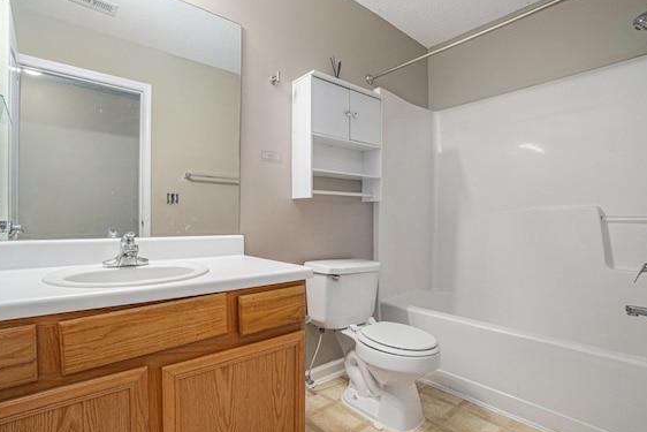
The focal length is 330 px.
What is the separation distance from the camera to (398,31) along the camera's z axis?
2571mm

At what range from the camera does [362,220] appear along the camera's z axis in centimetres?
228

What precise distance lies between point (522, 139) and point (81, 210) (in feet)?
8.76

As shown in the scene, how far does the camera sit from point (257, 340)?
112 cm

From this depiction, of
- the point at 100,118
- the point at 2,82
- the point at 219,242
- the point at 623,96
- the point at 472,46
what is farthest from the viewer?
the point at 472,46

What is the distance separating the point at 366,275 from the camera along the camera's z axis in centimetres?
190

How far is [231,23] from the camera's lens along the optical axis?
163cm

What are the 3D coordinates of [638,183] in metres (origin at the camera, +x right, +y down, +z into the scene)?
(1.81, -0.18, 1.93)

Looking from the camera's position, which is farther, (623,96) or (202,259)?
(623,96)

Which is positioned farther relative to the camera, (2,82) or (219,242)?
(219,242)

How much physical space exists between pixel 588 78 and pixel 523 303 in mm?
1508

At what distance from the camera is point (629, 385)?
4.60 feet

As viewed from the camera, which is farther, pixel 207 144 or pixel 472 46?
pixel 472 46

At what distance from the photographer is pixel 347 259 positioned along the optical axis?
211cm

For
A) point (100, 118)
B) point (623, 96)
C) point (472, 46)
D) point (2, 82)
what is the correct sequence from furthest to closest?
point (472, 46), point (623, 96), point (100, 118), point (2, 82)

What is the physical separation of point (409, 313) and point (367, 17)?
2042 mm

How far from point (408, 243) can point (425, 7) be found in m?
1.68

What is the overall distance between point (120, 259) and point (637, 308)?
2.20 m

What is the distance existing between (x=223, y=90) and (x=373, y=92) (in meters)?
0.97

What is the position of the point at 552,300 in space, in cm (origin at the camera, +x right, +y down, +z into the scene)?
(150, 55, 218)

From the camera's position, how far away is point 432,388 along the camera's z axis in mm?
1963

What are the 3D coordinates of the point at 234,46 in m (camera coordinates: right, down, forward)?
(-0.45, -0.85, 1.64)

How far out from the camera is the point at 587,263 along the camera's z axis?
2.06 m
